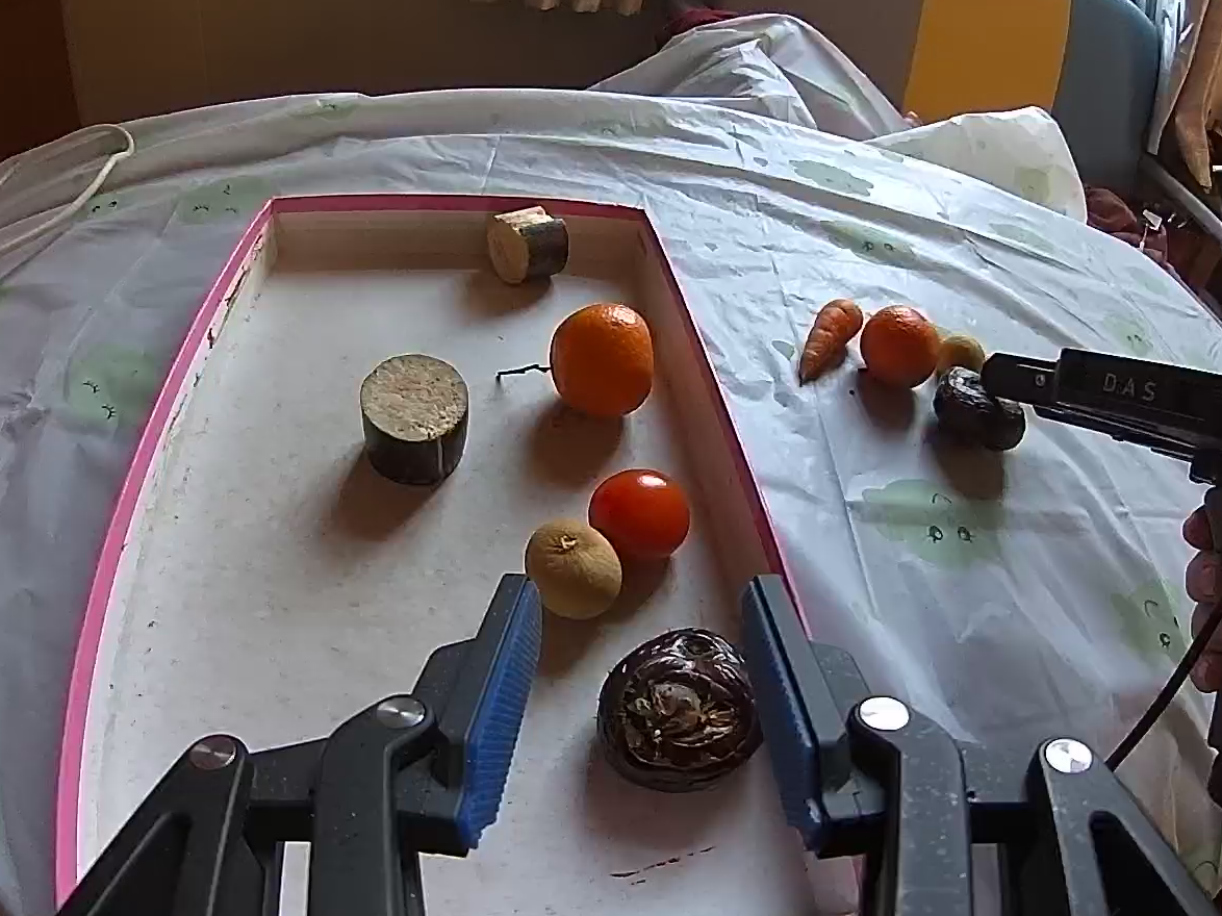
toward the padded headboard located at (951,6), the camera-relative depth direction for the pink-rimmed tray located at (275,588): farther
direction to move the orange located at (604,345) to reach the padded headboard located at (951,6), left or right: right
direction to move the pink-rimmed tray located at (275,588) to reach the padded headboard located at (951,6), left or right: right
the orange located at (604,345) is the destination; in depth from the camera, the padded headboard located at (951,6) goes closer
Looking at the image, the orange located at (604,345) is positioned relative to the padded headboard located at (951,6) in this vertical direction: down.
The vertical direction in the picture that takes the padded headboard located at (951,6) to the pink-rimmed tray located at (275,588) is down.
